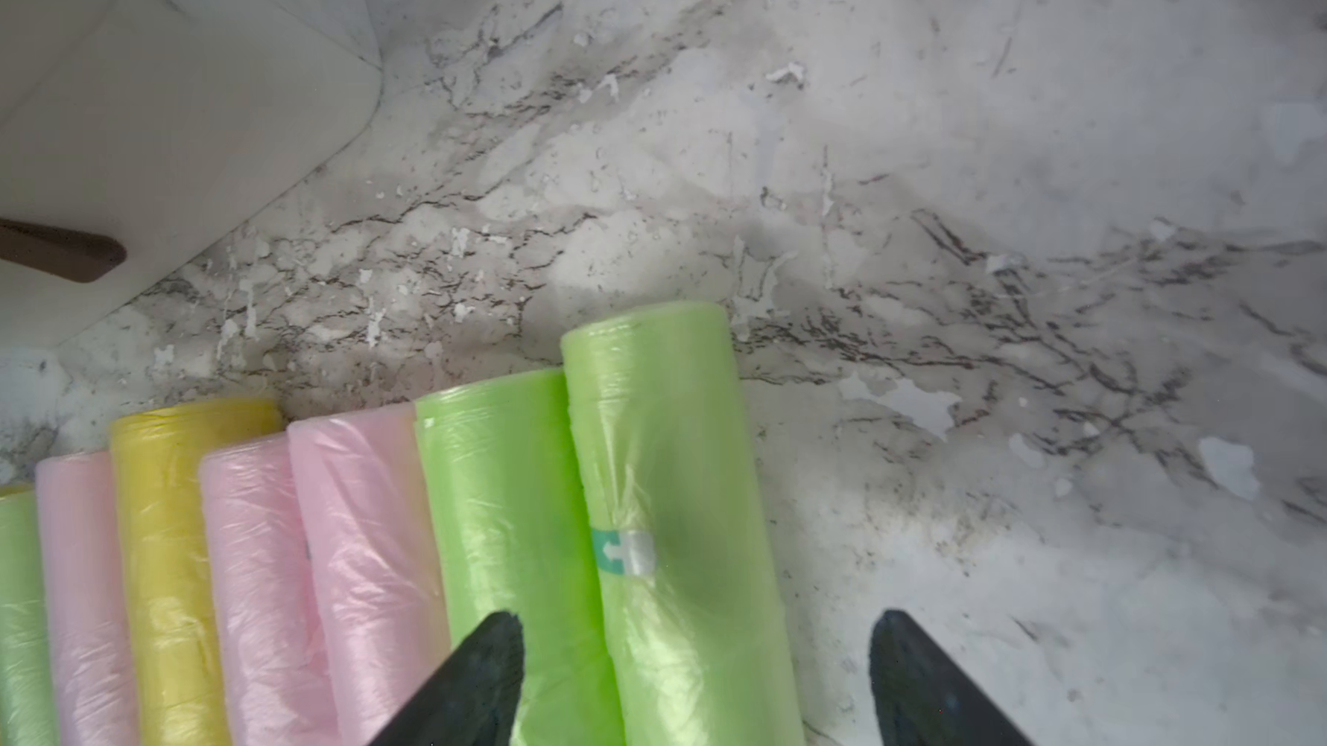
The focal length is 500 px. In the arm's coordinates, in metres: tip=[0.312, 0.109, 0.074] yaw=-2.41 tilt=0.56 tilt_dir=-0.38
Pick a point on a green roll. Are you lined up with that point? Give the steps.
Green roll: pixel (696, 633)
Spot straight below the gripper: (715, 586)
Gap right in the image ≈ -0.004 m
Gap up in the image ≈ -0.009 m
Image right, in the arm's axes = (cos(yaw), sin(yaw)) = (cos(-2.41), sin(-2.41)) = (-0.744, -0.668)
Image up, in the arm's axes = (-sin(yaw), cos(yaw)) = (0.668, -0.744)
Move = gap right × image right + gap up × image up = -0.004 × (-0.744, -0.668) + (-0.009) × (0.668, -0.744) = (-0.003, 0.009) m
Goal = tip + move = (0.312, 0.109) + (-0.003, 0.009) = (0.309, 0.118) m
Length of the move = √((-0.003)² + 0.009²) = 0.009 m
Lined up (within 0.02 m)? 0.009 < 0.02, so yes
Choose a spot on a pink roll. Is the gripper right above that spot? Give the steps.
Pink roll: pixel (264, 593)
Spot straight below the gripper: (715, 586)
Gap right in the image ≈ -0.149 m
Gap up in the image ≈ -0.019 m
Image right, in the arm's axes = (cos(yaw), sin(yaw)) = (cos(-2.41), sin(-2.41)) = (-0.744, -0.668)
Image up, in the arm's axes = (-sin(yaw), cos(yaw)) = (0.668, -0.744)
Move = gap right × image right + gap up × image up = -0.149 × (-0.744, -0.668) + (-0.019) × (0.668, -0.744) = (0.098, 0.114) m
Goal = tip + move = (0.312, 0.109) + (0.098, 0.114) = (0.410, 0.223) m
Length of the move = √(0.098² + 0.114²) = 0.150 m
Lined up (within 0.02 m)? 0.150 ≥ 0.02, so no
